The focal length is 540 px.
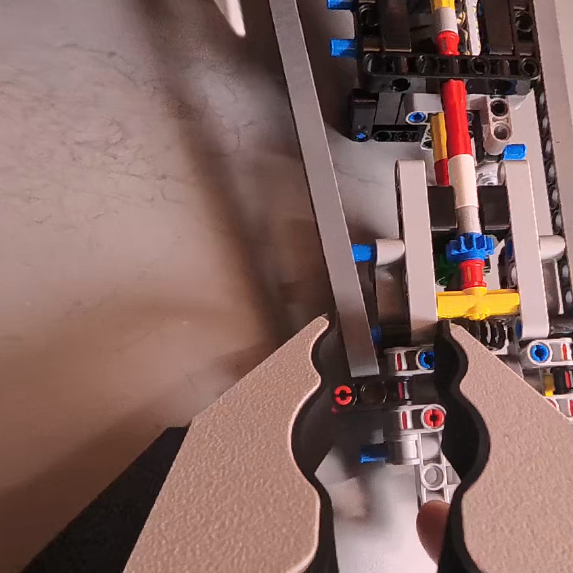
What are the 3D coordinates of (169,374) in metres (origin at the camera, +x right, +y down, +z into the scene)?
(-0.030, 0.026, 0.155)

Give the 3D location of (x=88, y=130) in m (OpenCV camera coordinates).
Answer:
(-0.053, -0.042, 0.182)

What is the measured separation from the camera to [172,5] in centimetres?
21.4

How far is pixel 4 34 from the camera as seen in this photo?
0.187 metres

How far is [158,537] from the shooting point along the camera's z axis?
7.5cm

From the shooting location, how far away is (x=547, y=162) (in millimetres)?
161

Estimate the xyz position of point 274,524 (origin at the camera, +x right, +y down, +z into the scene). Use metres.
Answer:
(-0.001, 0.034, 0.074)

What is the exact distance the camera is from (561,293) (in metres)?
0.153

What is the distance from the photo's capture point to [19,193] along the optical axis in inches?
6.54

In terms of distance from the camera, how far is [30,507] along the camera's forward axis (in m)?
0.131

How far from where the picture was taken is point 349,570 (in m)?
0.144

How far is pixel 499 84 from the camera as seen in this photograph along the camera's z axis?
16.6cm
